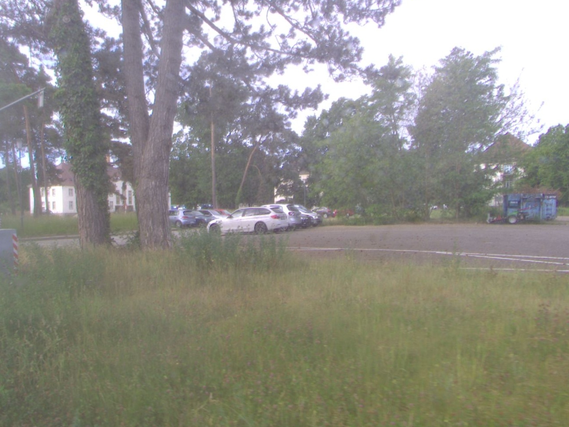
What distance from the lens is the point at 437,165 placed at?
2640cm

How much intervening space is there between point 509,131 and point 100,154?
24.3 meters

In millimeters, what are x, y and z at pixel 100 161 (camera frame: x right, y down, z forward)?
(-4139, -1120, 9381)

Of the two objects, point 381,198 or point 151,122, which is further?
point 381,198

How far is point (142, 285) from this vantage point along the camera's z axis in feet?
20.0

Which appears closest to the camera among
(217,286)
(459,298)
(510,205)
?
(459,298)

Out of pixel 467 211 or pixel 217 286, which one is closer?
pixel 217 286

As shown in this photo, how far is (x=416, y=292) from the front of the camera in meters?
5.63

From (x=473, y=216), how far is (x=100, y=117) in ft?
79.0

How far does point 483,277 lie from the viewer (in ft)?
22.9

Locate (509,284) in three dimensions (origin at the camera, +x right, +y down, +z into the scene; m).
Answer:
(2.94, 0.90, 6.05)

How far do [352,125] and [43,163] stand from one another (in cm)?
5763

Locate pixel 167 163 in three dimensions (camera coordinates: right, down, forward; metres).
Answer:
(-2.75, -1.13, 9.99)

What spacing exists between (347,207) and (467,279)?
2232 cm

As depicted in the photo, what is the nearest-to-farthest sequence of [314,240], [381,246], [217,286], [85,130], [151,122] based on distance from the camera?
[217,286] → [85,130] → [151,122] → [381,246] → [314,240]

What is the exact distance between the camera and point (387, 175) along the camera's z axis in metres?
29.3

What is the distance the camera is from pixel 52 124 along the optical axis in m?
55.9

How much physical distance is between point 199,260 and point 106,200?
3.56m

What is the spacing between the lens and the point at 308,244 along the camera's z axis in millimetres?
13959

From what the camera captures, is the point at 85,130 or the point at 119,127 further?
the point at 119,127

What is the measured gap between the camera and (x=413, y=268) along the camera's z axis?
7778 millimetres

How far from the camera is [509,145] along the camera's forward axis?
25.1 m

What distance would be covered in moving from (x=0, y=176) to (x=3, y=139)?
13232mm
